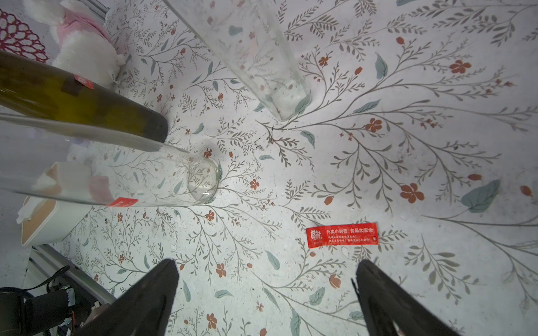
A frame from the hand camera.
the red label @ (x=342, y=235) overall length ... 2.9in.
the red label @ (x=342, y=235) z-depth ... 8.3in.
